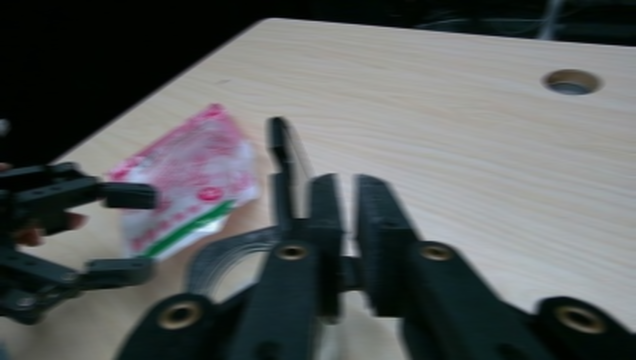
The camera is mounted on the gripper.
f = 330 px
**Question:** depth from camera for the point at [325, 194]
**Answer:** I'd estimate 3.6 inches.

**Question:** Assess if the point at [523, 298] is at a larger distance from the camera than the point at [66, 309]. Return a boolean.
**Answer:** False

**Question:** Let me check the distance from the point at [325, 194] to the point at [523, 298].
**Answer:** Roughly 7.8 inches.

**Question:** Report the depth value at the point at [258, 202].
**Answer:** 12.9 inches.

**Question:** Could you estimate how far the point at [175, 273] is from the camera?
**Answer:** Around 11.5 inches.

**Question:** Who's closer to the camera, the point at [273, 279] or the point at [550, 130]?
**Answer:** The point at [273, 279] is closest.

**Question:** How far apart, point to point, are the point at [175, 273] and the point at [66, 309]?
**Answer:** That's roughly 4.1 inches.

